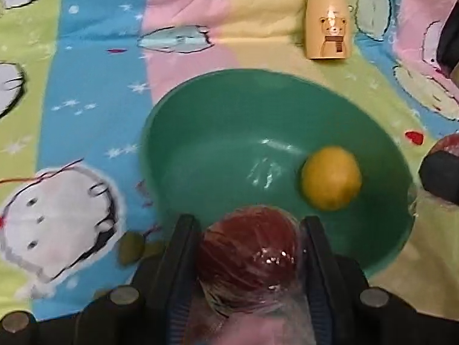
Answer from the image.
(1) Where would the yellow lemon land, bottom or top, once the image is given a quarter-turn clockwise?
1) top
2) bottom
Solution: 2) bottom
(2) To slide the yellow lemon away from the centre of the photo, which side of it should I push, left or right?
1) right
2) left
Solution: 2) left
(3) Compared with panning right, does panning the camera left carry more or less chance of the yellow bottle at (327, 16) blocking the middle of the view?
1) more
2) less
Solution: 2) less
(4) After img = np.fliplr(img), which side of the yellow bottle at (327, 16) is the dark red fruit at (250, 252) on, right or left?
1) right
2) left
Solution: 1) right
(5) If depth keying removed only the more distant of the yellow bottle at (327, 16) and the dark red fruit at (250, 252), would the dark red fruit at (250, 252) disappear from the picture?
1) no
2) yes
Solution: 1) no
